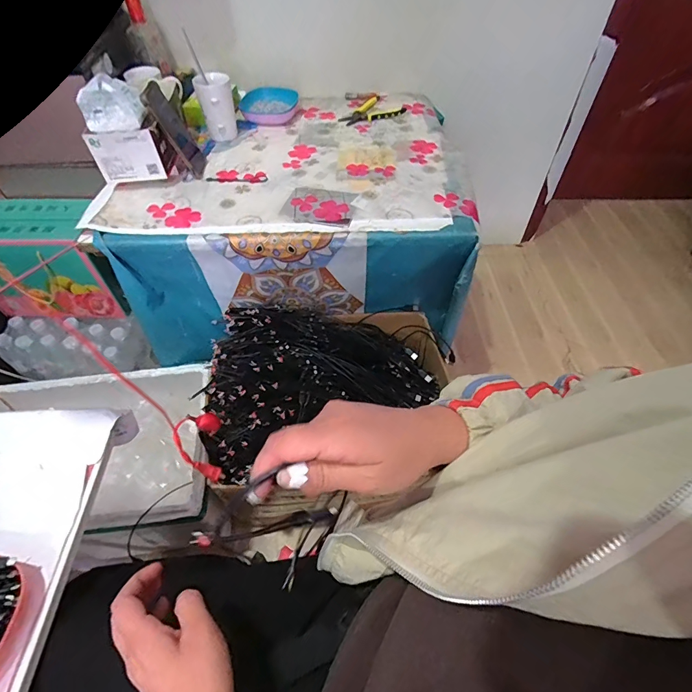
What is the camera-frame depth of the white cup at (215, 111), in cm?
89.1
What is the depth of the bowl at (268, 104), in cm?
98.6
